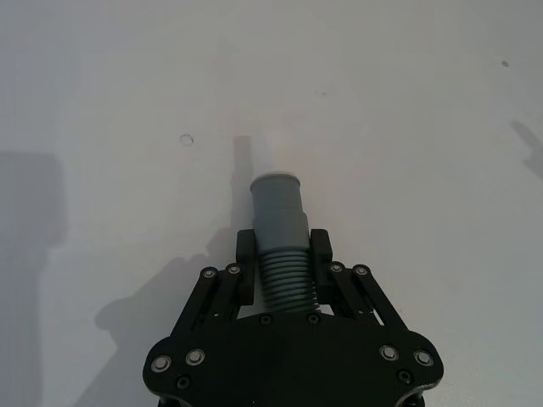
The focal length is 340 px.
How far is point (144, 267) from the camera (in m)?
0.163
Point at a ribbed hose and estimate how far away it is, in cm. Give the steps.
Position in the image: (285, 275)
Opposite edges: (262, 285), (311, 278)
Span in pixels = √((311 - 262)² + (285 - 278)²) = 49 px
Actual span ≈ 2.3 cm
Distance = focal length · actual span / span in pixels = 340 · 2.3 / 49 = 16.0 cm
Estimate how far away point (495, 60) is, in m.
0.267
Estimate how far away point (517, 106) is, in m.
0.254
